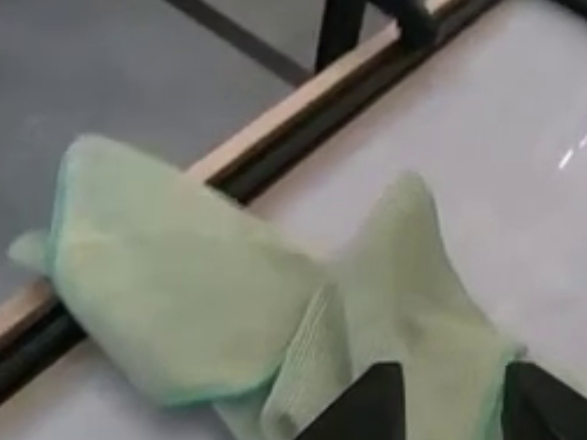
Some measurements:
### please estimate depth for the surface at (50, 413)
Use centimeters. Reply in plain English.
Approximately 37.6 centimetres.

### please estimate depth for the surface at (112, 96)
Use centimeters. Reply in plain English.
Approximately 175.2 centimetres.

### please estimate depth for the surface at (418, 75)
Use centimeters. Reply in plain English.
Approximately 54.9 centimetres.

